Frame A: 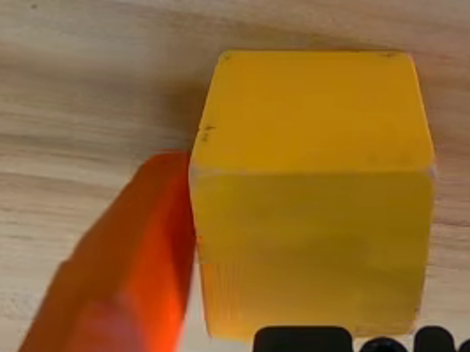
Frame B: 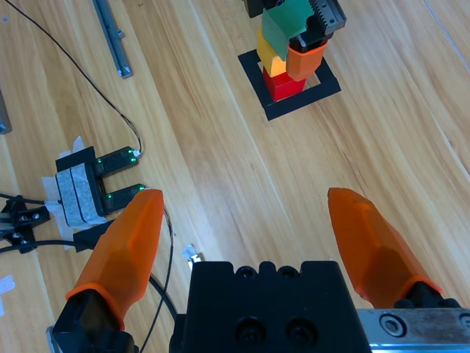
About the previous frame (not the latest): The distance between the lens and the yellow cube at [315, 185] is 10.7 centimeters.
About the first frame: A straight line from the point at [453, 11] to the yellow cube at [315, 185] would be 4.9 centimeters long.
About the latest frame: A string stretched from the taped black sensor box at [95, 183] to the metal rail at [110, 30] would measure 21.6 centimeters.
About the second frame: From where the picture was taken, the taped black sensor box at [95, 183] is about 35.8 centimeters away.
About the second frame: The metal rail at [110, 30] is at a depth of 39.6 centimeters.
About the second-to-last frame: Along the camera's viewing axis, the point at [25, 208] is 16.9 centimeters out.
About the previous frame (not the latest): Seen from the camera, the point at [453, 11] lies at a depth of 12.8 centimeters.
